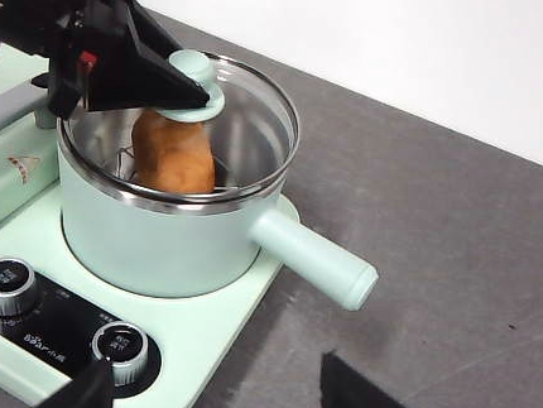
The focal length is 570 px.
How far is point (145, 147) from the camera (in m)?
0.382
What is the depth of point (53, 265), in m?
0.393
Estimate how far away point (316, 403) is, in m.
0.413
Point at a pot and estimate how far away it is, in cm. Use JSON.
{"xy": [157, 243], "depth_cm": 35.4}
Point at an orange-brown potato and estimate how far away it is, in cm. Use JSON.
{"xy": [171, 150], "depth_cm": 37.1}
